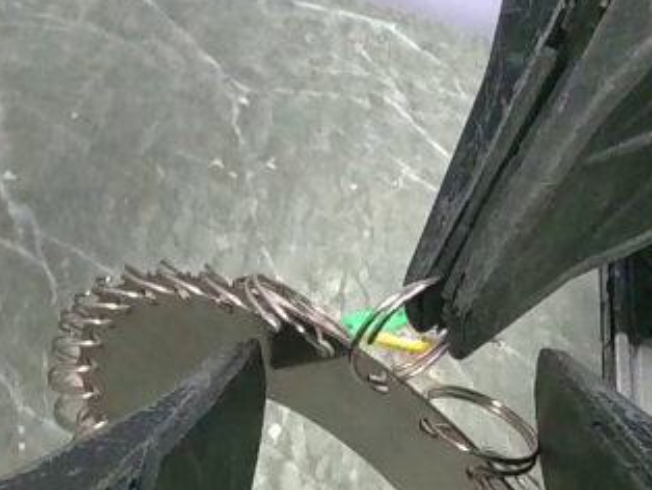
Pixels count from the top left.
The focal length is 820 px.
Find the distance between the surface at (262,314) and the camera. Give it in mm. No need to be exact. Number only. 148
Find the distance between the surface at (187,15) and the camera. Give it in mm. No need to be exact. Number only. 751
Find the distance between the surface at (100,92) and the camera. Give it in mm. No need to be exact. Number only. 670
Find the distance between the surface at (343,187) and the camera. Give it in mm. No need to be exact. Number only. 654
Find the distance between the surface at (503,90) and the camera. Give it in mm. No need to be exact. Number only. 126
